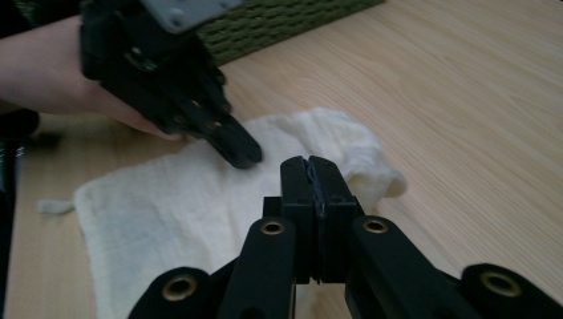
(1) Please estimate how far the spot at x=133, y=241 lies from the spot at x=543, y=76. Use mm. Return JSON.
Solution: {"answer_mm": 380}
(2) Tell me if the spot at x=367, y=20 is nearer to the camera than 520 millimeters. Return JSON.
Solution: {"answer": true}
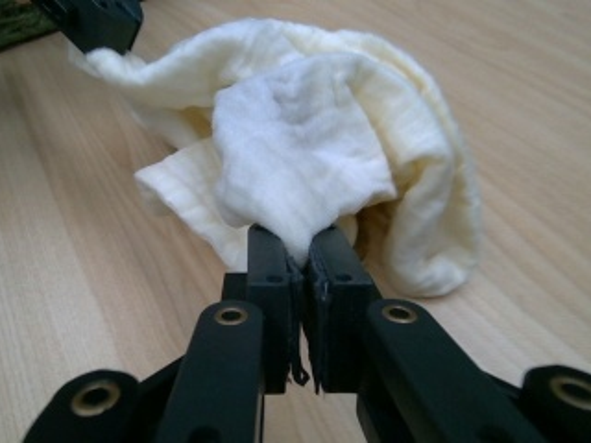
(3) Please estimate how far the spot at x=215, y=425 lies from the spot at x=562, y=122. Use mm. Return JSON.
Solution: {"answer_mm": 240}
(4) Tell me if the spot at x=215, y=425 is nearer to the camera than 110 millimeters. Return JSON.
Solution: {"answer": true}
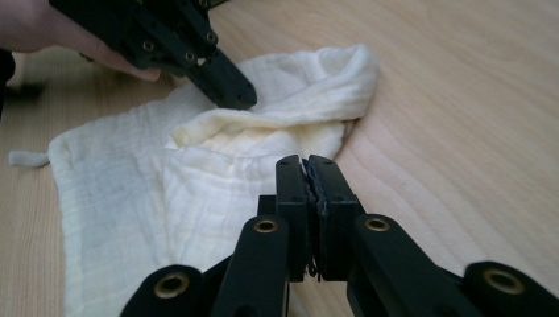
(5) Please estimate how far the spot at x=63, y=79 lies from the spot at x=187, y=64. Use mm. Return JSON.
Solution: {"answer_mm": 175}
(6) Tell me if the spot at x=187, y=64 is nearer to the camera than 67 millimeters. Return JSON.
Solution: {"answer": false}
